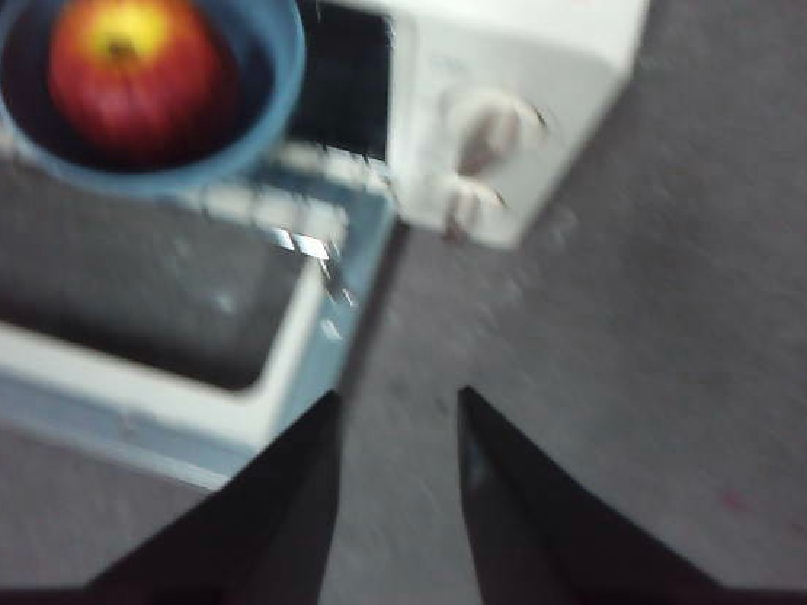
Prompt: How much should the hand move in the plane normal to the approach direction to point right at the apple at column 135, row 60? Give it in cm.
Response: left: 10.1 centimetres, up: 5.0 centimetres

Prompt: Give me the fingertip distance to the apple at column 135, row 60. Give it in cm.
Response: 19.4 centimetres

